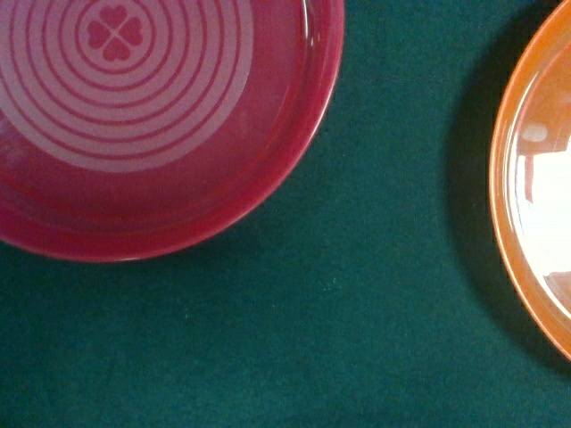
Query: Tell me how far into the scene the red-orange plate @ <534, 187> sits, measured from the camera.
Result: 224 mm
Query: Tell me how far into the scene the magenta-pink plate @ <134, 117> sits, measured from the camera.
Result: 227 mm
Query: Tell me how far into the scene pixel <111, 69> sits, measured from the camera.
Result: 226 mm
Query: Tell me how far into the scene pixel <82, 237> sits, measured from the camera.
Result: 220 mm
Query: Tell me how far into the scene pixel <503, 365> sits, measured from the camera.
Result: 227 mm
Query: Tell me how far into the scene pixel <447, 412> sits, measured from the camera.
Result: 228 mm
